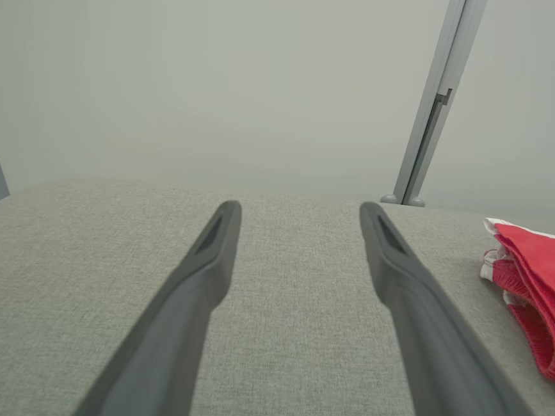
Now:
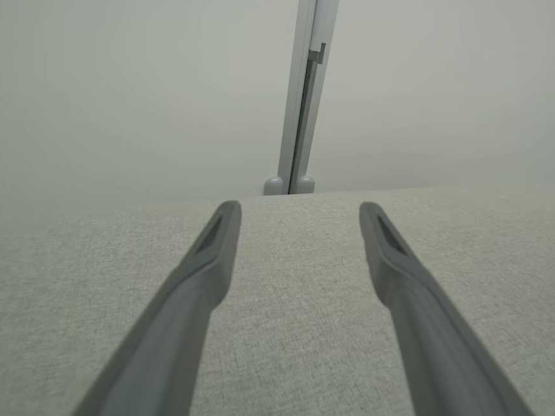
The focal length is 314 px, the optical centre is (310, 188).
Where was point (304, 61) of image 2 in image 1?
[431, 101]
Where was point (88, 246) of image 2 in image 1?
[292, 213]
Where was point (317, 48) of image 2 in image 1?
[444, 92]
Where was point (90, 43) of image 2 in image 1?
[279, 84]
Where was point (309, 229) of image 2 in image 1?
[428, 228]
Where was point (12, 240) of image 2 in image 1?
[250, 203]
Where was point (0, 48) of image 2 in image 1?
[225, 84]
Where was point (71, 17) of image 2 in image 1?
[271, 67]
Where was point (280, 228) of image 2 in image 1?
[408, 224]
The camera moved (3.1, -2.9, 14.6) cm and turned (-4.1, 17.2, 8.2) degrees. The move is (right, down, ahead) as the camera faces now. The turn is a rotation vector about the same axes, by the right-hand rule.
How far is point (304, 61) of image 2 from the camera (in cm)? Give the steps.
Same point in image 1: (431, 101)
Lens distortion: small
With the camera's turn undone = (431, 101) rotated by (4.1, -17.2, -8.2) degrees = (319, 73)
Disparity in x = 319 - 304 = 15 px
Pixels from centre = 319 - 310 = 9 px
Depth = (focal length * move right - pixels from centre * move ahead) / disparity = (314 * 3.1 - 9 * 14.6) / 15 = (973.4 - 131.4) / 15 = 842 / 15 = 56.1 cm
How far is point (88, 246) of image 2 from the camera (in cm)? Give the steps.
Same point in image 1: (292, 213)
Lens distortion: small
With the camera's turn undone = (292, 213) rotated by (4.1, -17.2, -8.2) degrees = (196, 201)
Disparity in x = 196 - 88 = 108 px
Pixels from centre = 196 - 310 = -114 px
Depth = (focal length * move right - pixels from centre * move ahead) / disparity = (314 * 3.1 - (-114) * 14.6) / 108 = (973.4 - (-1664.4)) / 108 = 2637.8 / 108 = 24.4 cm
